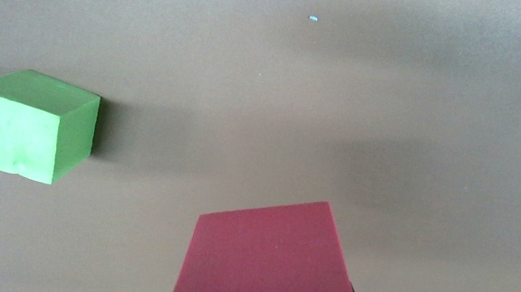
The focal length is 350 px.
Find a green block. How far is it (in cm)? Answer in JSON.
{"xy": [45, 129], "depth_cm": 24.8}
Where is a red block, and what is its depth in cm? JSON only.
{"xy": [263, 261], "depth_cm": 12.8}
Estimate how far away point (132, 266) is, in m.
0.384
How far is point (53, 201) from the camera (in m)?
0.344
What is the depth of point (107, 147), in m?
0.318
